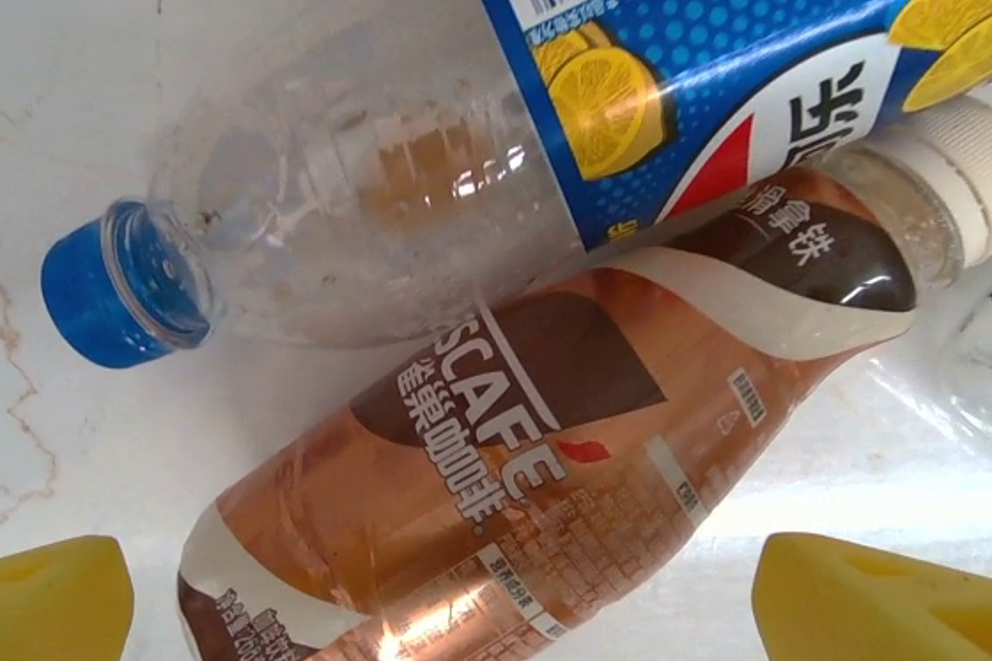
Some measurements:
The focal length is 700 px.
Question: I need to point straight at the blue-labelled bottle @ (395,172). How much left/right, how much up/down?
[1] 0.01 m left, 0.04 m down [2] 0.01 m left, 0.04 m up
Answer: [2]

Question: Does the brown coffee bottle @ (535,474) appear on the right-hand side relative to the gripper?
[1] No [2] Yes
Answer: [2]

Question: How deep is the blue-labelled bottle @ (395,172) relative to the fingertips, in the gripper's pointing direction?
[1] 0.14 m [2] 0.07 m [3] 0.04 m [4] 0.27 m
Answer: [3]

